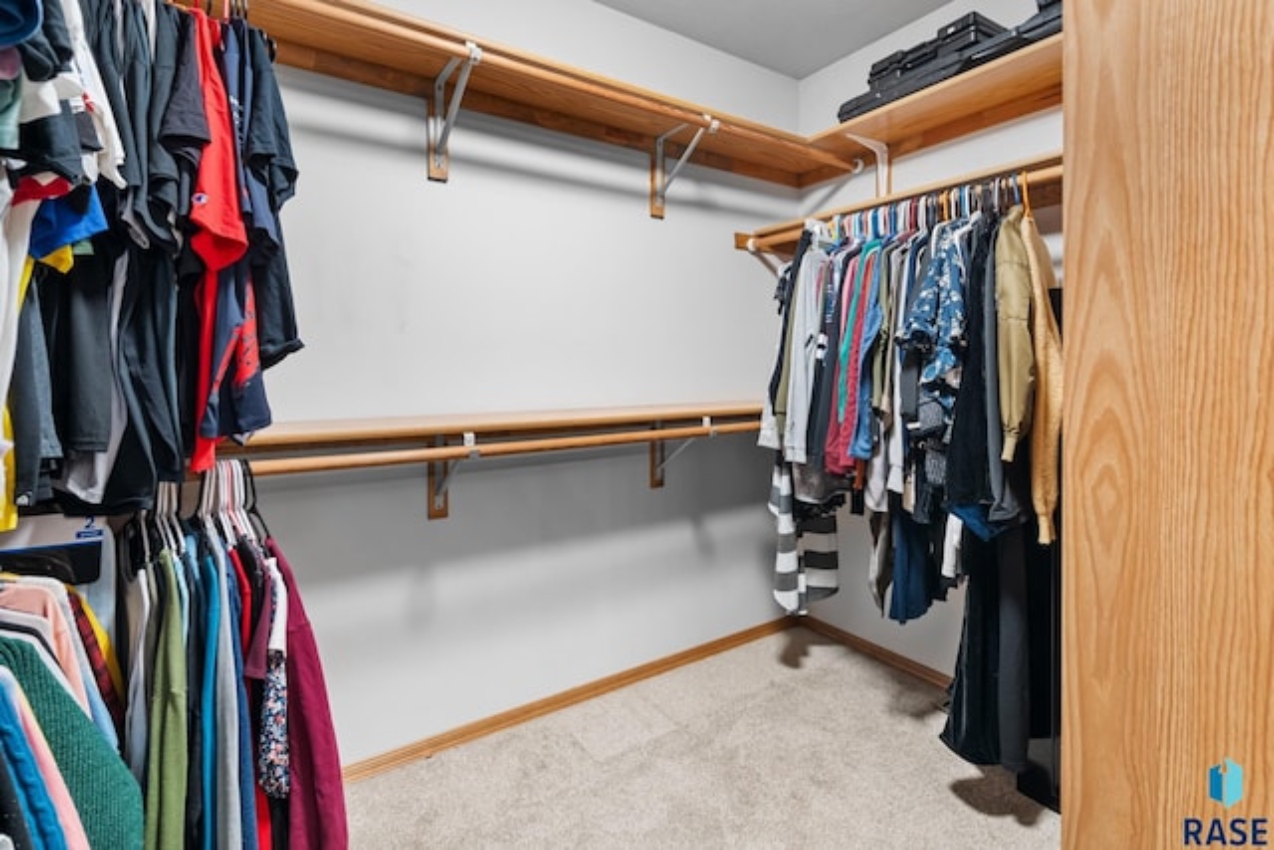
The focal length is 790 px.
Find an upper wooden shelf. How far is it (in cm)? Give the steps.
Position in the image: (956, 104)
Edge pixels: (815, 148), (1060, 68)
Span in pixels = √((1060 − 815)² + (148 − 68)²) = 258 px
True span ≈ 82.5 cm
Distance = focal length × true span / span in pixels = 790 × 82.5 / 258 = 252.6 cm
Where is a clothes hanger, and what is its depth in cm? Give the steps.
Position in the image: (243, 502)
Edge pixels: (235, 462), (251, 542)
Span in pixels = √((251 − 235)² + (542 − 462)²) = 82 px
True span ≈ 18.6 cm
Distance = focal length × true span / span in pixels = 790 × 18.6 / 82 = 179.2 cm
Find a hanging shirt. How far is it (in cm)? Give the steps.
Position in the image: (213, 231)
Edge pixels: (210, 466), (213, 20)
Span in pixels = √((213 − 210)² + (466 − 20)²) = 446 px
True span ≈ 86.3 cm
Distance = focal length × true span / span in pixels = 790 × 86.3 / 446 = 152.9 cm
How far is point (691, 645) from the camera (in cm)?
306.4
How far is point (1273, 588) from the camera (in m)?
0.766
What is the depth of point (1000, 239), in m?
1.985
